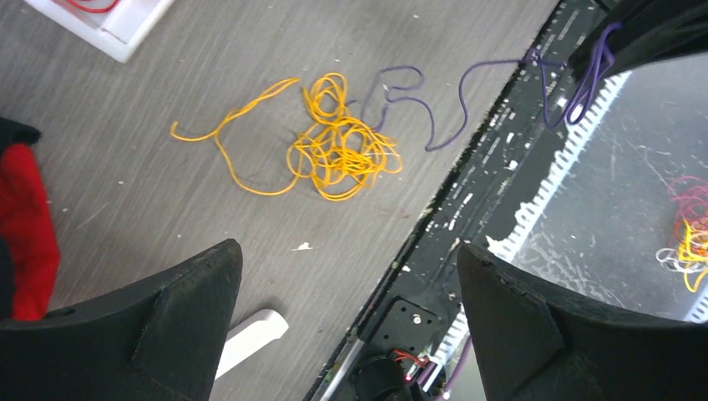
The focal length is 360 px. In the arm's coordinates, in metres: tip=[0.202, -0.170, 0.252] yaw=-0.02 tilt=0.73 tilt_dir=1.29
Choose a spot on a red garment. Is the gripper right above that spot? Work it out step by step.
Red garment: pixel (25, 220)
Where the gripper would land: (299, 180)
Gap right in the image ~ -0.246 m
Gap up in the image ~ -0.029 m
Image right, in the arm's axes = (cos(yaw), sin(yaw)) = (cos(-0.02), sin(-0.02)) = (1.000, -0.020)
Image up, in the arm's axes = (-sin(yaw), cos(yaw)) = (0.020, 1.000)
Move = gap right * image right + gap up * image up = -0.246 * (1.000, -0.020) + (-0.029) * (0.020, 1.000) = (-0.247, -0.024) m
Goal = tip + move = (0.202, -0.170) + (-0.247, -0.024) = (-0.045, -0.194) m
Distance to move = sqrt((-0.247)**2 + (-0.024)**2) = 0.248 m
Lined up (within 0.02 m)? 0.248 >= 0.02, so no
